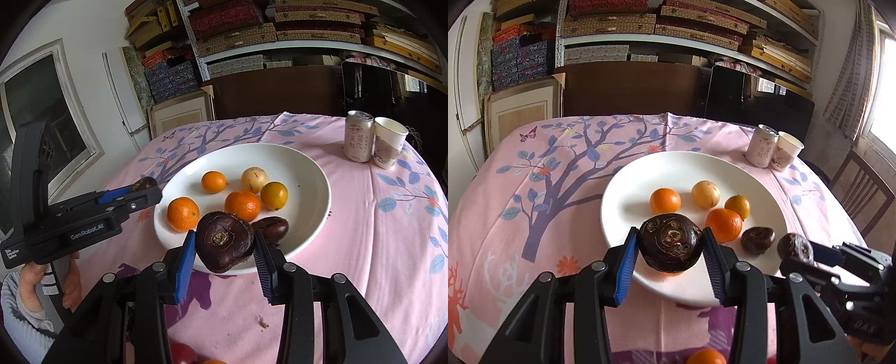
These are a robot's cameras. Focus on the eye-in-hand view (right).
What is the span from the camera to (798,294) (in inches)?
2.02

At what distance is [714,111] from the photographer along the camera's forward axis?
1032 millimetres

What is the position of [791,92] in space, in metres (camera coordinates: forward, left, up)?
(0.986, -0.868, 0.655)

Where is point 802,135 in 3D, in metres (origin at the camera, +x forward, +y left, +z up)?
(1.188, -1.090, 0.395)

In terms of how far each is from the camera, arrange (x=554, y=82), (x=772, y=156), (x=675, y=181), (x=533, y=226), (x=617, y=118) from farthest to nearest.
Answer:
1. (x=554, y=82)
2. (x=617, y=118)
3. (x=772, y=156)
4. (x=675, y=181)
5. (x=533, y=226)

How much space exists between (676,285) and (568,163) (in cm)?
28.2

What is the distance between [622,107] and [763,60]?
0.967 m

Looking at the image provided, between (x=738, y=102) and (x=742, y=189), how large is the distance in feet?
3.014

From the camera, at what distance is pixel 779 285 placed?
0.066 metres

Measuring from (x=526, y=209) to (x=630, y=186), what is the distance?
6.74 inches

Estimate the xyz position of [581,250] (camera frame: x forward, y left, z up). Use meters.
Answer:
(0.185, 0.108, -0.080)

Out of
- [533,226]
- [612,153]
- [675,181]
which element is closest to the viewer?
[533,226]

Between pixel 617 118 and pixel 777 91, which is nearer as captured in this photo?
pixel 617 118

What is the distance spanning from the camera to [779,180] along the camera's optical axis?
14.28 inches

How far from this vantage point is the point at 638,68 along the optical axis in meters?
0.878

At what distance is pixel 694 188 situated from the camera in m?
0.257

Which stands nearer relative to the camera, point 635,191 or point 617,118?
point 635,191

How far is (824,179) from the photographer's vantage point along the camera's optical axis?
1044 millimetres

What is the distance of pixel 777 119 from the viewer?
3.632ft

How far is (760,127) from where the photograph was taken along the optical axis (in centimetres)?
36.4

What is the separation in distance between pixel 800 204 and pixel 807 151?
4.442 feet

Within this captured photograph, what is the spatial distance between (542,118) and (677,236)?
3.670 feet

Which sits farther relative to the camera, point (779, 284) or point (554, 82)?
point (554, 82)
